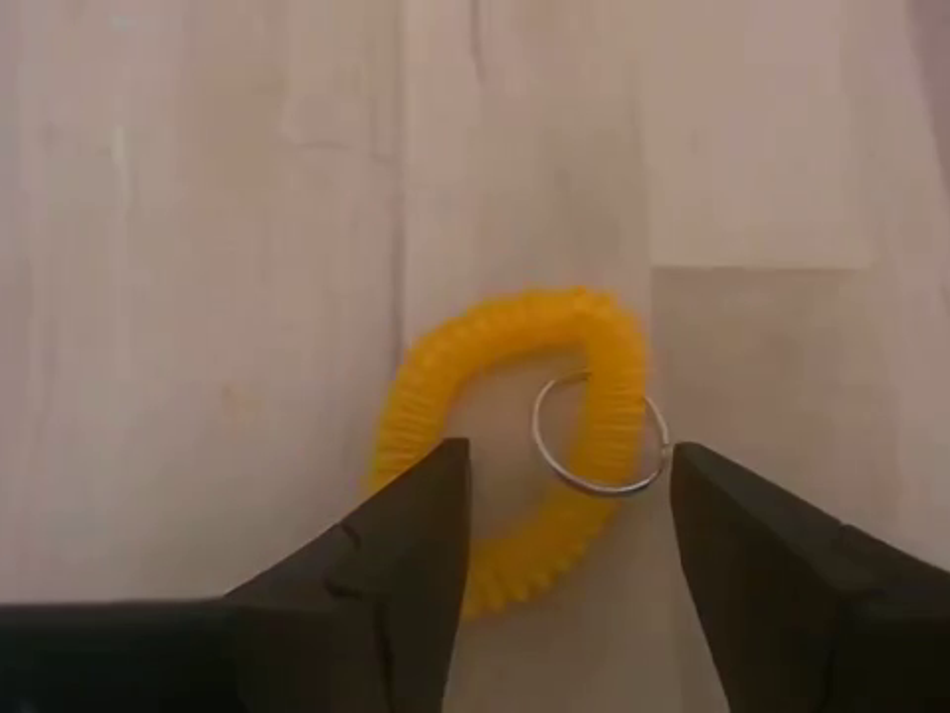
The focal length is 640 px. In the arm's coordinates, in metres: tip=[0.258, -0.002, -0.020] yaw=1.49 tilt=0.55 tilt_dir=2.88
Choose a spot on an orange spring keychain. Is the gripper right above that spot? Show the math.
Orange spring keychain: pixel (507, 454)
Where the gripper would land: (578, 469)
Offset right in the image: about -0.012 m
Offset up in the image: about 0.002 m
Image right, in the arm's axes = (cos(yaw), sin(yaw)) = (cos(1.49), sin(1.49)) = (0.081, 0.997)
Image up, in the arm's axes = (-sin(yaw), cos(yaw)) = (-0.997, 0.081)
Move = offset right * image right + offset up * image up = -0.012 * (0.081, 0.997) + 0.002 * (-0.997, 0.081) = (-0.003, -0.012) m
New position = tip + move = (0.258, -0.002) + (-0.003, -0.012) = (0.255, -0.014) m
Length of the move = sqrt((-0.003)^2 + (-0.012)^2) = 0.012 m
Lined up (within 0.02 m)? 0.012 < 0.02, so yes
